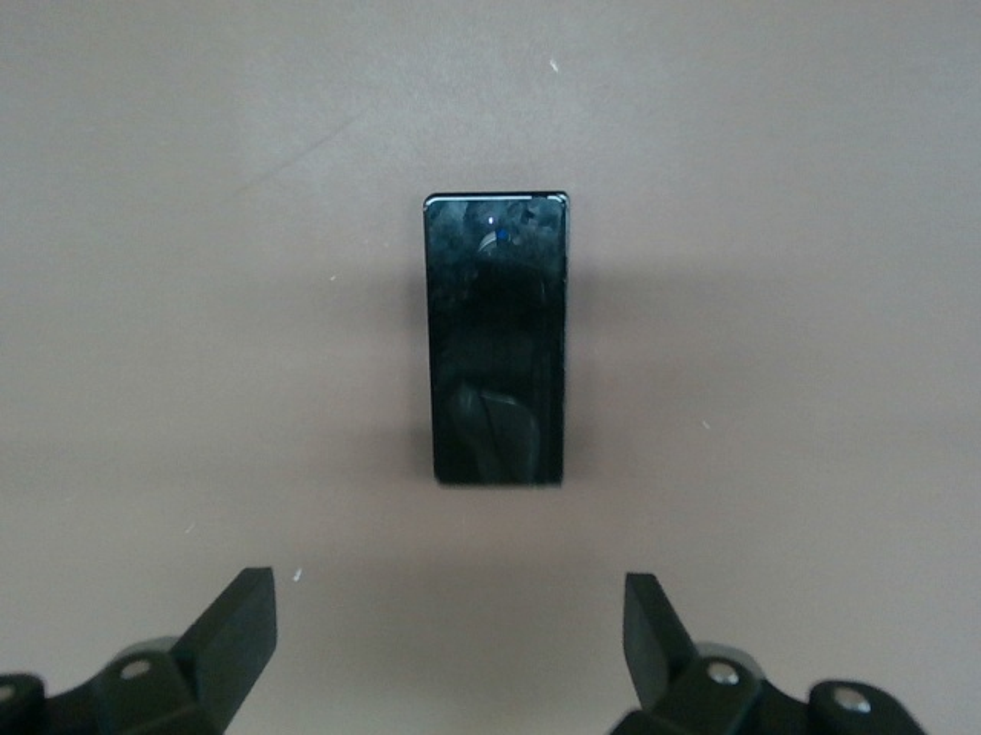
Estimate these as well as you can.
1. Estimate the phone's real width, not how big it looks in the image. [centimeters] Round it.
7 centimeters
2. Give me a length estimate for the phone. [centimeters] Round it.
16 centimeters
